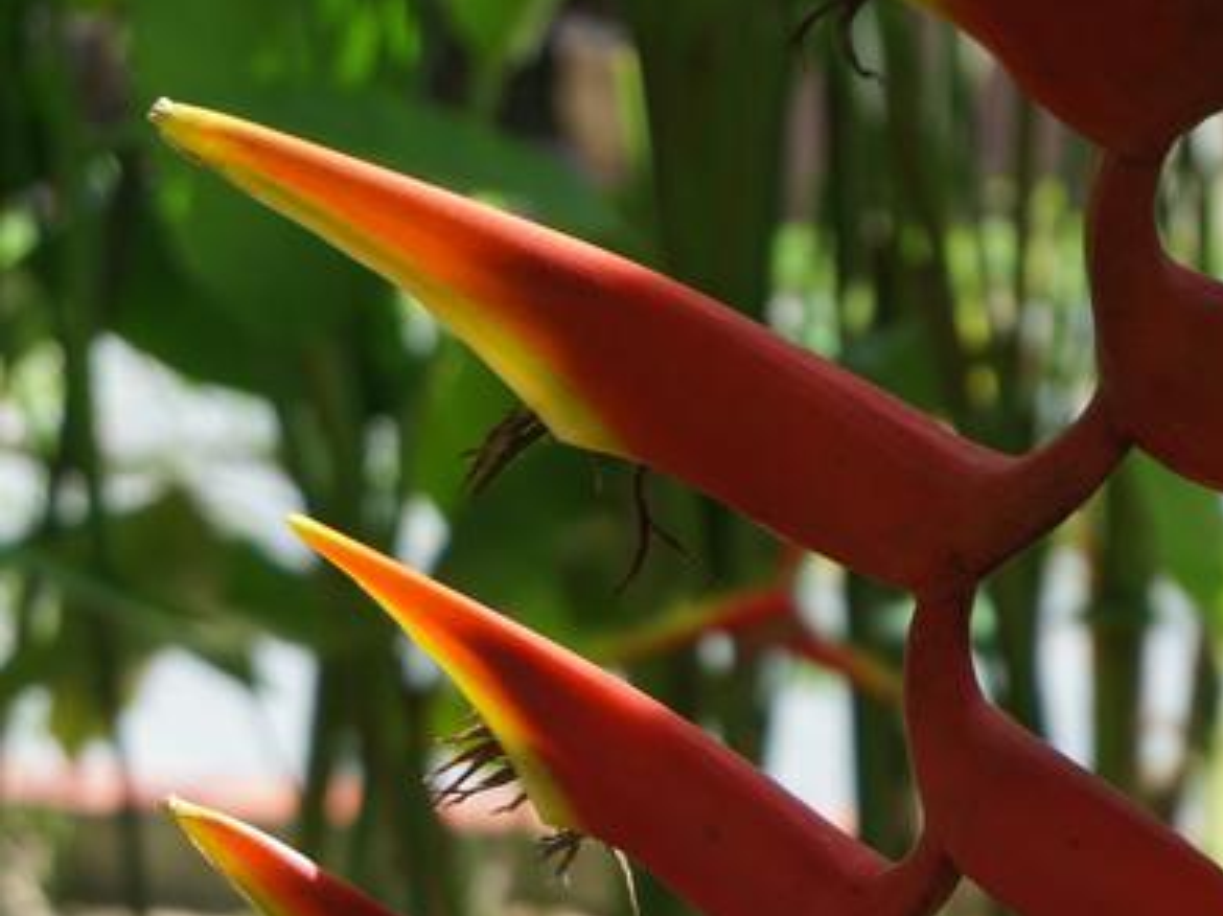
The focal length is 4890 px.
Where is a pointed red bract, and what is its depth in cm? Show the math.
Position in the image: (653, 368)
Edge pixels: (152, 111), (1023, 544)
Size in the image = sqrt((1023 - 152)**2 + (544 - 111)**2) = 973 px
Real size ~ 11.8 cm
Distance from the camera = focal length * real size / size in the image = 4890 * 11.8 / 973 = 59.3 cm
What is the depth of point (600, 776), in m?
0.617
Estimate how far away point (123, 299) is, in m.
1.782
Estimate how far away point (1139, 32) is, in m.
0.574
